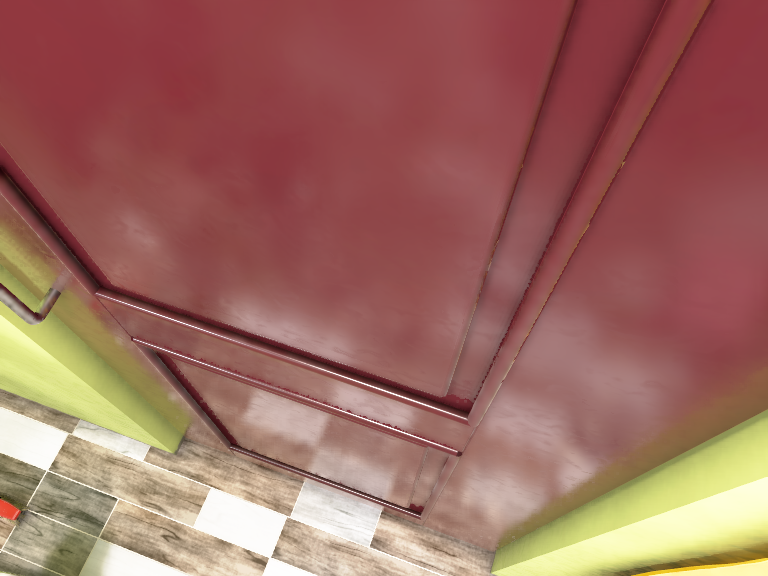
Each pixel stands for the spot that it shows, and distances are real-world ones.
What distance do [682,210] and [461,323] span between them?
243 mm

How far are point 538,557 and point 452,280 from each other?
84.6cm

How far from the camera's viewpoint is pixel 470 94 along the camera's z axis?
323mm

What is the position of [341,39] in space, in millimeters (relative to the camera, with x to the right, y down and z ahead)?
(-21, -122, 321)

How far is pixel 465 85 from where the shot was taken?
319 mm

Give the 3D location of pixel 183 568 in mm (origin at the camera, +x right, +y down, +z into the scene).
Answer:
(-499, 698, 1620)

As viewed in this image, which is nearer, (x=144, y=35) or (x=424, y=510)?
(x=144, y=35)

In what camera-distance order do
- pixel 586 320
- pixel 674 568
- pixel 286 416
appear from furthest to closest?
1. pixel 286 416
2. pixel 674 568
3. pixel 586 320

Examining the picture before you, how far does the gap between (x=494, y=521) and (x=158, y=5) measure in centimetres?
116.1

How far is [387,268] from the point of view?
0.513 m

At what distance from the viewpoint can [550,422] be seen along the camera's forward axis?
684 mm

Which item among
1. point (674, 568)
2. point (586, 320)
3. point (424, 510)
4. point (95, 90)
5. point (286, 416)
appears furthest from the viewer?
point (424, 510)

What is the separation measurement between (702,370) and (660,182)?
211 millimetres

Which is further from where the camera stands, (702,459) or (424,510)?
(424,510)

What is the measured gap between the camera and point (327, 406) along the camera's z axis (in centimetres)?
93.9

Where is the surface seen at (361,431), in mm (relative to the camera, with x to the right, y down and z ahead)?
(-35, 224, 1015)

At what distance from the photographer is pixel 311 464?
1445 millimetres

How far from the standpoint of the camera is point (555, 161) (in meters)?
0.355

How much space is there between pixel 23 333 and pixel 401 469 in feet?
2.148

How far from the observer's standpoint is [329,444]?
3.893 feet

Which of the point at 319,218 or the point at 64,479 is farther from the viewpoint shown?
the point at 64,479

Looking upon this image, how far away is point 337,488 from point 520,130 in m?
1.379

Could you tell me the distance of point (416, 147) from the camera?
37.3 cm
